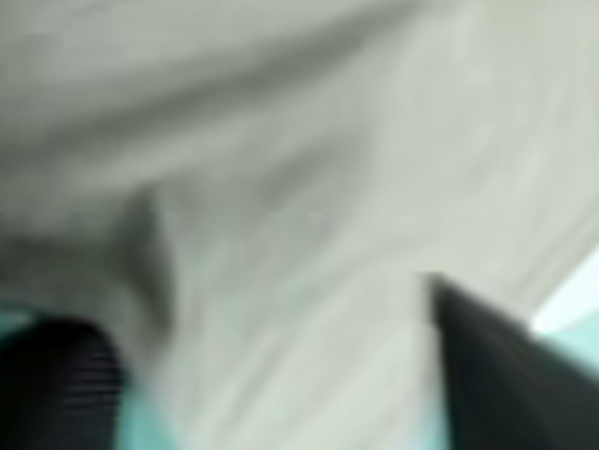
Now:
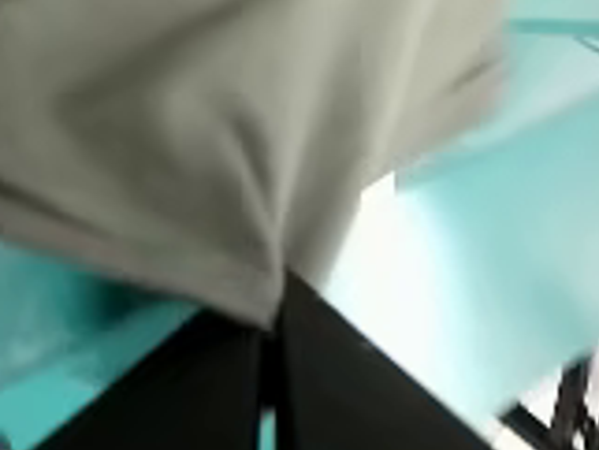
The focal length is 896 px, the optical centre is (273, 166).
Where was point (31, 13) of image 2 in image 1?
[241, 124]
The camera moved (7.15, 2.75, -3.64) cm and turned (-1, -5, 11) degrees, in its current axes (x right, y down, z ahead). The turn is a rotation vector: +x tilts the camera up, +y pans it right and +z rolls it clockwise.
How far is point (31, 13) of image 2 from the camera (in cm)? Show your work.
Same point in image 1: (241, 124)
Lens distortion: small
Corrected for the turn = (241, 124) rotated by (1, 5, -11) degrees = (310, 108)
Disparity in x = 310 - 31 = 279 px
Pixels from centre = 310 - 273 = 37 px
Depth = (focal length * move right - pixels from centre * move ahead) / disparity = (896 * 7.15 - 37 * (-3.64)) / 279 = (6406.4 - (-134.68)) / 279 = 6541.08 / 279 = 23.4 cm
